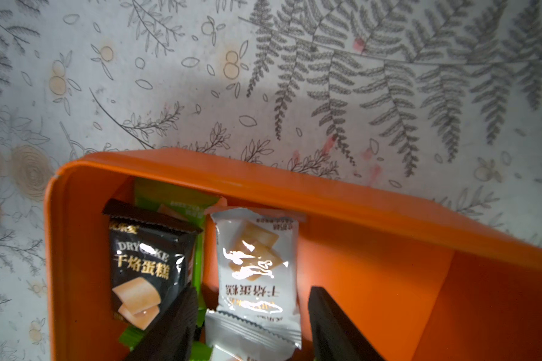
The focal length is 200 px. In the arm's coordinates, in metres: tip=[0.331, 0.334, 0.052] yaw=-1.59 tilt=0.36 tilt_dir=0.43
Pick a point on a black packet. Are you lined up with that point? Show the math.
Black packet: at (151, 239)
Where the gripper would land: (259, 276)
Offset right in the image ≈ -0.051 m
Offset up in the image ≈ 0.023 m
Image right, in the arm's axes = (cos(yaw), sin(yaw)) = (cos(-1.59), sin(-1.59)) = (-0.019, -1.000)
Image up, in the arm's axes = (-sin(yaw), cos(yaw)) = (1.000, -0.019)
Move = offset right × image right + offset up × image up = -0.051 × (-0.019, -1.000) + 0.023 × (1.000, -0.019) = (0.024, 0.051) m
Goal = tip + move = (0.331, 0.334) + (0.024, 0.051) = (0.355, 0.385) m
Length of the move = √(0.024² + 0.051²) = 0.056 m
Lined up (within 0.02 m)? 0.056 ≥ 0.02, so no
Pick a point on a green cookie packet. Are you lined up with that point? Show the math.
Green cookie packet: at (177, 201)
Where the gripper would land: (259, 276)
Offset right in the image ≈ -0.046 m
Offset up in the image ≈ 0.037 m
Image right, in the arm's axes = (cos(yaw), sin(yaw)) = (cos(-1.59), sin(-1.59)) = (-0.019, -1.000)
Image up, in the arm's axes = (-sin(yaw), cos(yaw)) = (1.000, -0.019)
Move = offset right × image right + offset up × image up = -0.046 × (-0.019, -1.000) + 0.037 × (1.000, -0.019) = (0.038, 0.045) m
Goal = tip + move = (0.331, 0.334) + (0.038, 0.045) = (0.369, 0.379) m
Length of the move = √(0.038² + 0.045²) = 0.059 m
Lined up (within 0.02 m)? 0.059 ≥ 0.02, so no
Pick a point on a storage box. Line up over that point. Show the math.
Storage box: at (438, 286)
Where the gripper would land: (259, 276)
Offset right in the image ≈ 0.098 m
Offset up in the image ≈ -0.005 m
Image right, in the arm's axes = (cos(yaw), sin(yaw)) = (cos(-1.59), sin(-1.59)) = (-0.019, -1.000)
Image up, in the arm's axes = (-sin(yaw), cos(yaw)) = (1.000, -0.019)
Move = offset right × image right + offset up × image up = 0.098 × (-0.019, -1.000) + (-0.005) × (1.000, -0.019) = (-0.007, -0.098) m
Goal = tip + move = (0.331, 0.334) + (-0.007, -0.098) = (0.324, 0.236) m
Length of the move = √((-0.007)² + (-0.098)²) = 0.098 m
Lined up already (within 0.02 m)? 0.098 ≥ 0.02, so no
